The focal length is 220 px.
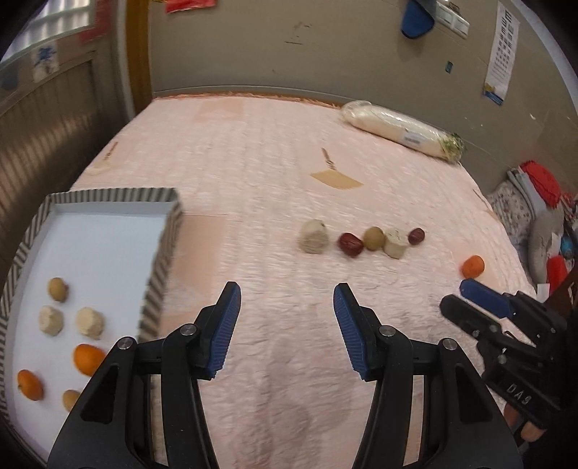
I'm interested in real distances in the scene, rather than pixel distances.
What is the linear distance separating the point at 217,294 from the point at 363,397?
15.1cm

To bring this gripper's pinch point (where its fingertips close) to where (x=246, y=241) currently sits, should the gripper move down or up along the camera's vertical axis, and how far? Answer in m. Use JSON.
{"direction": "up", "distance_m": 0.029}

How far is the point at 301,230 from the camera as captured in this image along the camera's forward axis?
21.3 cm

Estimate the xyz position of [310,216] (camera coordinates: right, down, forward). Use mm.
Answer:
(28, -22, 250)

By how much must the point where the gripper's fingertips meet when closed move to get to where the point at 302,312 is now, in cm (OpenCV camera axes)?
(1.4, 3.0, 5.0)

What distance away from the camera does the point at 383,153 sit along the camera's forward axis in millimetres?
384

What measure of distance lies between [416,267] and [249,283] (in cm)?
18.7

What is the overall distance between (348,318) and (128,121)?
78.8 centimetres

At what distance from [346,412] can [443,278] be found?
0.19 meters

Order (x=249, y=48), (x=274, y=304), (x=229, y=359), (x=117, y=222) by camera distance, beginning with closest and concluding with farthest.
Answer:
(x=229, y=359) → (x=274, y=304) → (x=117, y=222) → (x=249, y=48)

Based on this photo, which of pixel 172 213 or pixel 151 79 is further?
pixel 151 79

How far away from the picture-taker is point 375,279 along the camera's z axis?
20.9 cm

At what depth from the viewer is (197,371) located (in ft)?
0.20

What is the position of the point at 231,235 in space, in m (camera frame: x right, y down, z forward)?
(-0.055, -0.001, 0.218)

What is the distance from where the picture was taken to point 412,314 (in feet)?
0.62

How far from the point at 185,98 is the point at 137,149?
0.26 metres

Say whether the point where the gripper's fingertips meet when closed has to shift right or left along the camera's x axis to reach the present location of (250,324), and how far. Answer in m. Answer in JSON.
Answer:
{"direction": "left", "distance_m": 0.028}

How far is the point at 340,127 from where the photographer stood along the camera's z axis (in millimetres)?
424

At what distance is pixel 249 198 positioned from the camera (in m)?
0.25

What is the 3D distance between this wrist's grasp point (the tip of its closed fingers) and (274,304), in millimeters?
56

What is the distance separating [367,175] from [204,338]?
0.33m

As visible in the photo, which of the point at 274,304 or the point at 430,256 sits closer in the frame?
the point at 274,304

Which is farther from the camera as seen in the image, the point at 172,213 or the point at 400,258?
the point at 400,258

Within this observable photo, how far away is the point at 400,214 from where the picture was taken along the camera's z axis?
0.28 m

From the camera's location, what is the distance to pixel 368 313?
88 millimetres

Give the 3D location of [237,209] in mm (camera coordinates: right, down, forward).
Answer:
(-54, -29, 240)

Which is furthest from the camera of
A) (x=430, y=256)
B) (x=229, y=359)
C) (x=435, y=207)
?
(x=435, y=207)
